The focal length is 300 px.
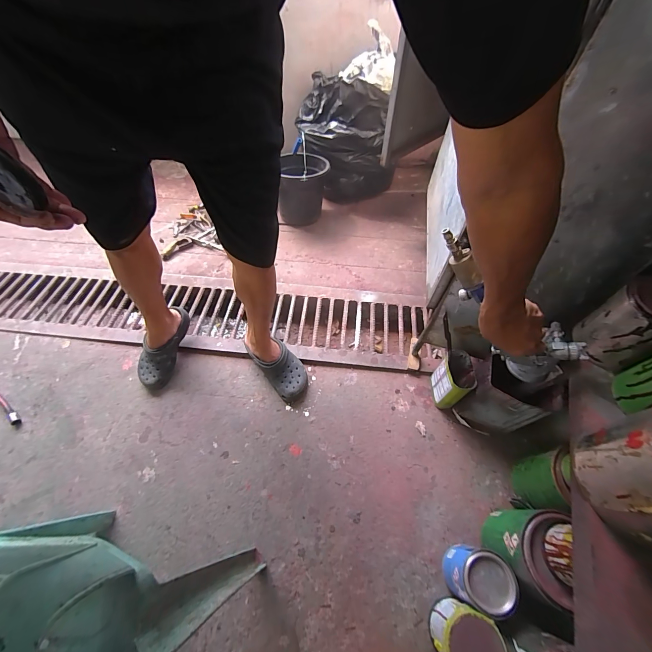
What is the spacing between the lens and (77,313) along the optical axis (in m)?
1.177

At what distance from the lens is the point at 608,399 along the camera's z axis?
51.5 centimetres

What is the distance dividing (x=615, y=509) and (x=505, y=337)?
10.17 inches

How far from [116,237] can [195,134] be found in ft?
0.889

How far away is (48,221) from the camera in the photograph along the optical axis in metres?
0.328

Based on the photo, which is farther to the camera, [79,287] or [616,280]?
[79,287]

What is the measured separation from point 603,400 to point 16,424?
1.506m

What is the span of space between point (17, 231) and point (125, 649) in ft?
5.928

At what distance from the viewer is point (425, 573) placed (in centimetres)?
73.9

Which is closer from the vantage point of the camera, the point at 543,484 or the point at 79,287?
the point at 543,484

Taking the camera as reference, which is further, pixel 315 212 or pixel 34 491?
pixel 315 212

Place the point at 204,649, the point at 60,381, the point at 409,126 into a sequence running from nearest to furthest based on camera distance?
the point at 204,649 → the point at 60,381 → the point at 409,126

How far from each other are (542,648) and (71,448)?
1.223 metres

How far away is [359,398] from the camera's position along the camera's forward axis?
3.129 feet

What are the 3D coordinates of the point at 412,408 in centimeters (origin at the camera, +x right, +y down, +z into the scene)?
(26.8, 25.4, 93.5)

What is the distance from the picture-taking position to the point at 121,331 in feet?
3.589

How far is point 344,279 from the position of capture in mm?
1234

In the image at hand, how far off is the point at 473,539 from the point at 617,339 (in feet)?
1.968

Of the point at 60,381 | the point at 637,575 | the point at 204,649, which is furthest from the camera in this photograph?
the point at 60,381

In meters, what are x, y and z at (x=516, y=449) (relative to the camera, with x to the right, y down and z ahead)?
(0.546, 0.354, 0.872)

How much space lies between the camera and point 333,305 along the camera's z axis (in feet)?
3.761

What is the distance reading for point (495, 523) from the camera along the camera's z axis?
751mm

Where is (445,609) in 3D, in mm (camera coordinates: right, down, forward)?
(260, 616, 658)
